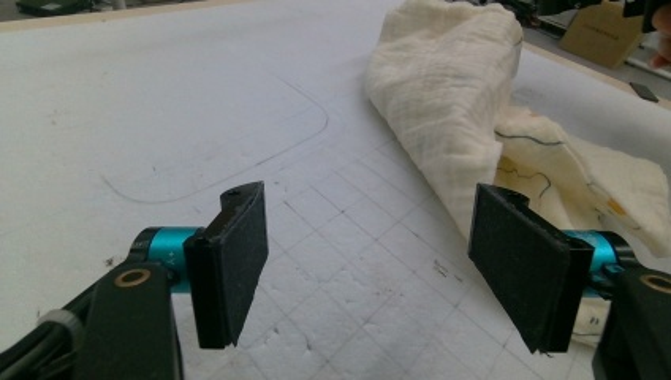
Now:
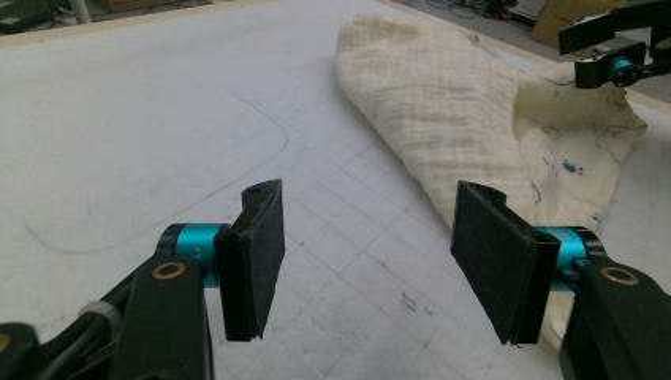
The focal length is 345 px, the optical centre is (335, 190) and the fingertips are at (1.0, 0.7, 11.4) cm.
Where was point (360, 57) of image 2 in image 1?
[392, 50]
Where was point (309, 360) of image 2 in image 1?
[350, 308]
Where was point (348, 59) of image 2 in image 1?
[382, 50]
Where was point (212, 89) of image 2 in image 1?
[258, 71]
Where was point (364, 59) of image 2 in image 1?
[395, 53]
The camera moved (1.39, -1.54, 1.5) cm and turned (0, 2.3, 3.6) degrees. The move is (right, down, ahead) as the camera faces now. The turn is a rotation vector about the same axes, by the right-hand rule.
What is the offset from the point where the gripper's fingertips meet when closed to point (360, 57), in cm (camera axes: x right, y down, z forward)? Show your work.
Same point in image 1: (392, 50)
Lens distortion: small
Corrected for the turn = (392, 50) rotated by (0, -2.3, -3.6) degrees = (369, 48)
Shift in x = 369 − 360 = 9 px, too small to triangulate
Depth ≈ 27.2 cm
Right of the camera = (x − centre x) × depth / focal length = (360 − 335) × 27.2 / 345 = 2.0 cm
Down from the camera = (y − centre y) × depth / focal length = (57 − 190) × 27.2 / 345 = -10.5 cm
Offset = (right, down, depth) − fingertips = (2.0, -10.5, 27.2) − (1.0, 0.7, 11.4) = (1.0, -11.2, 15.8) cm
Between the fingers? no
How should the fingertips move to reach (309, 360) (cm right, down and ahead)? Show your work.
Same point in image 1: (350, 308)
Lens distortion: small
Corrected for the turn = (350, 308) rotated by (0, -2.3, -3.6) degrees = (344, 307)
Shift in y = 307 − 360 = -53 px
Pixels from centre = 307 − 190 = 117 px
Depth = (focal length × move down − pixels from centre × move ahead) / shift = (345 × (-1.54) − 117 × 1.5) / (-53) = (-531.3 − 175.5) / (-53) = -706.8 / (-53) = 13.3 cm
Right of the camera = (x − centre x) × depth / focal length = (309 − 335) × 13.3 / 345 = -1.0 cm
Down from the camera = (y − centre y) × depth / focal length = (360 − 190) × 13.3 / 345 = 6.6 cm
Offset = (right, down, depth) − fingertips = (-1.0, 6.6, 13.3) − (1.0, 0.7, 11.4) = (-2.0, 5.9, 1.9) cm
Between the fingers? no
